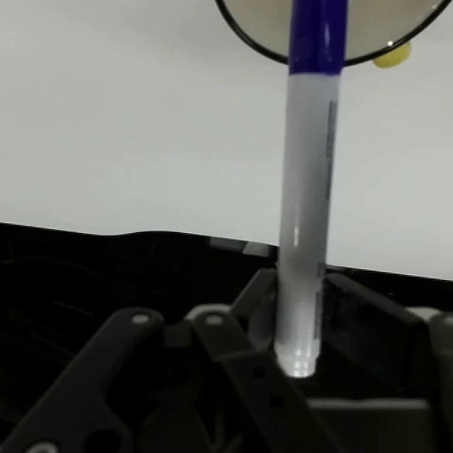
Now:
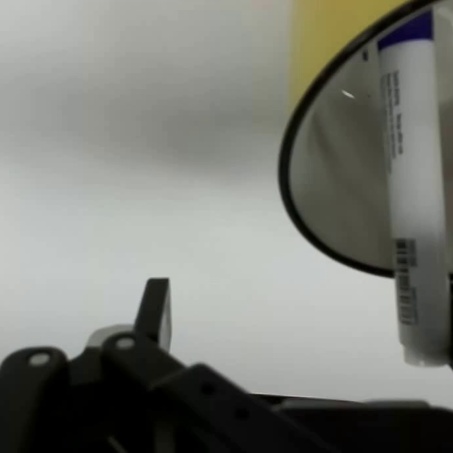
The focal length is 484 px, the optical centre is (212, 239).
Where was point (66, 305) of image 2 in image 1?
[11, 117]
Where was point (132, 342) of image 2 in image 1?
on the gripper
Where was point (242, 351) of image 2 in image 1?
[174, 183]
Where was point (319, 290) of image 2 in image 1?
[244, 114]
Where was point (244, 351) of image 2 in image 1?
[176, 182]
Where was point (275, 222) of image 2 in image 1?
[208, 30]
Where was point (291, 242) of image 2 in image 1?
[221, 56]
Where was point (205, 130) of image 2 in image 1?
out of view
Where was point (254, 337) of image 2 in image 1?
[186, 167]
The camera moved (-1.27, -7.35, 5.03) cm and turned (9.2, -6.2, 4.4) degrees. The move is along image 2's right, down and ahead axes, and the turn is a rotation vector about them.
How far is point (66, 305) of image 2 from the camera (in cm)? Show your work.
Match in image 1: (11, 117)
Lens distortion: small
Corrected for the turn = (11, 117) rotated by (-9.2, 6.2, -4.4) degrees = (69, 213)
Disparity in y = 213 − 305 = -92 px
Pixels from centre = 213 − 239 = -26 px
Depth = (focal length × move down − pixels from centre × move ahead) ÷ disparity = (484 × (-7.35) − (-26) × 5.03) ÷ (-92) = (-3557.4 − (-130.78)) ÷ (-92) = -3426.62 ÷ (-92) = 37.2 cm
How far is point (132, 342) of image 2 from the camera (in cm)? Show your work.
Match in image 1: it moves with the camera, so can't triangulate
Depth ≈ 11.4 cm
